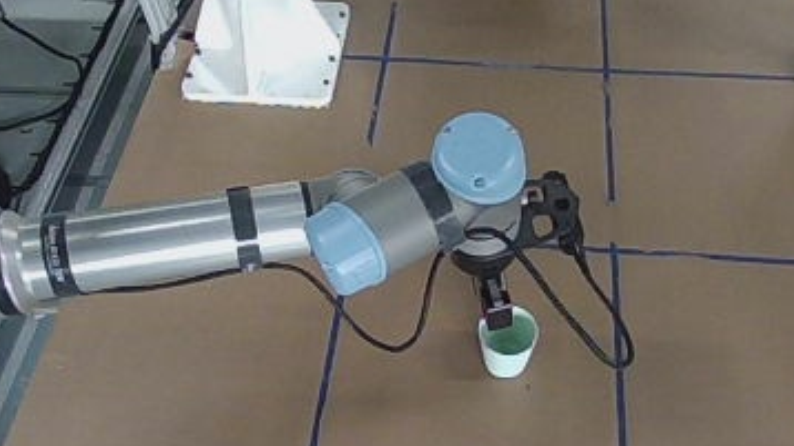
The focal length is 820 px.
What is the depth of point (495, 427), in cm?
107.3
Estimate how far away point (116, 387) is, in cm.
110.7
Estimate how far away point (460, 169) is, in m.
0.659
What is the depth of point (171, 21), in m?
1.422
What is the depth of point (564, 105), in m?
1.415
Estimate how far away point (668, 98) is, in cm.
143.3
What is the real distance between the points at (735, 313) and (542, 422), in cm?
33.4
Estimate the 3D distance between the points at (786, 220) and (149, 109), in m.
1.064
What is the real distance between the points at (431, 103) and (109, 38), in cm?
164.7
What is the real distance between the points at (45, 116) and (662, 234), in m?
1.958
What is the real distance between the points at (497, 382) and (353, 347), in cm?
20.6
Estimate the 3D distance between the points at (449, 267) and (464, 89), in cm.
38.0
